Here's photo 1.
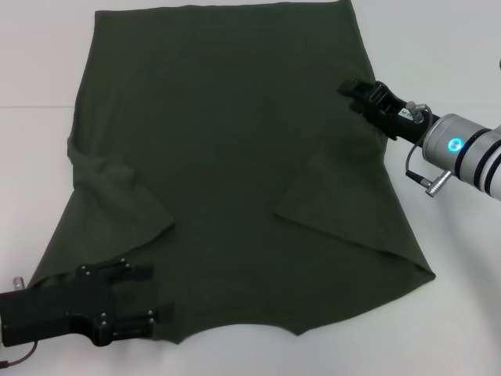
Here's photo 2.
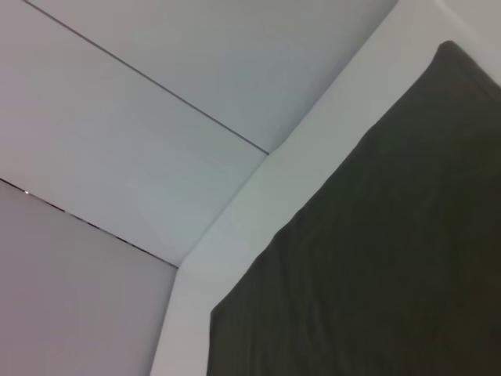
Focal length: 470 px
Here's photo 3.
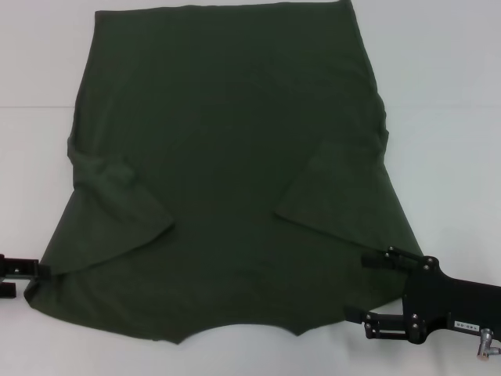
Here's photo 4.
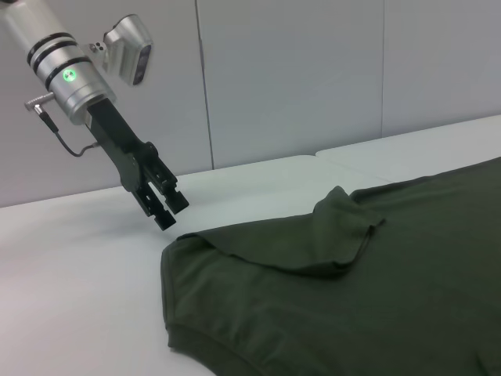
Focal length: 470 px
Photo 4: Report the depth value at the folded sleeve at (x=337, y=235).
roughly 0.530 m

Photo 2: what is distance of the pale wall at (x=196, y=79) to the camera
roughly 0.850 m

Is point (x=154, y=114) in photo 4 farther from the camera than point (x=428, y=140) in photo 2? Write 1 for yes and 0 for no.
1

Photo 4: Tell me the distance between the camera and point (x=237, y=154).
roughly 0.916 m

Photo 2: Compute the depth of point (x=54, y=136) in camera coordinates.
roughly 0.947 m

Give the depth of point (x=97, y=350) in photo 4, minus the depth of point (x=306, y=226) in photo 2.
-0.244 m

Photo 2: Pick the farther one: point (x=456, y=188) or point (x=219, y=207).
point (x=219, y=207)

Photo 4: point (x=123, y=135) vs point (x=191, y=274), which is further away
point (x=123, y=135)

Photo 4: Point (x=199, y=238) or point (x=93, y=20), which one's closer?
point (x=199, y=238)

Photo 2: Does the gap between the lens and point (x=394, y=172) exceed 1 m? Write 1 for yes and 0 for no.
0

